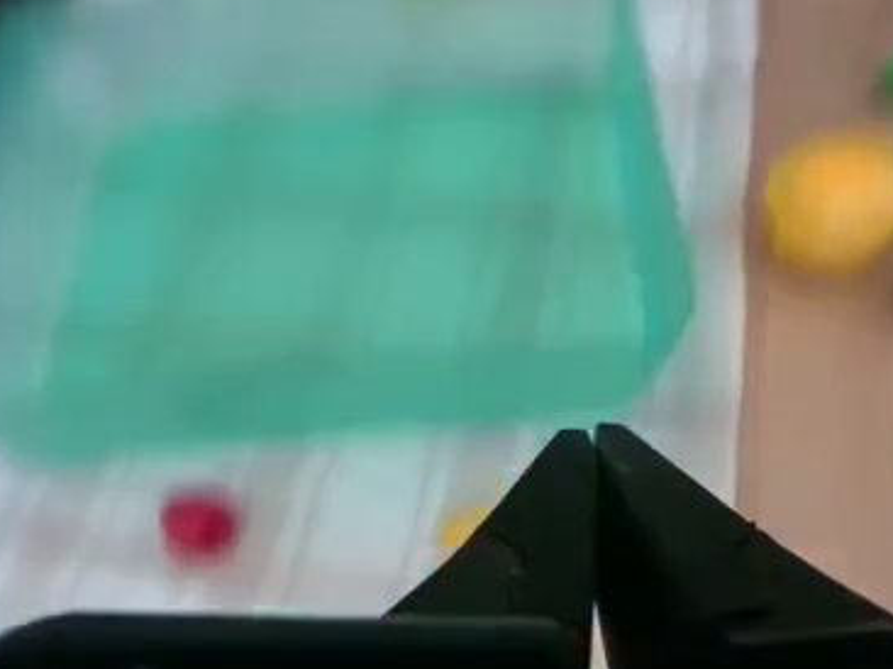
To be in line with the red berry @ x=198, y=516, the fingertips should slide 11 centimeters left.
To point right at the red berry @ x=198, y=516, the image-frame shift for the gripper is down.
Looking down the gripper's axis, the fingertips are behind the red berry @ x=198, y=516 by 13 centimeters.
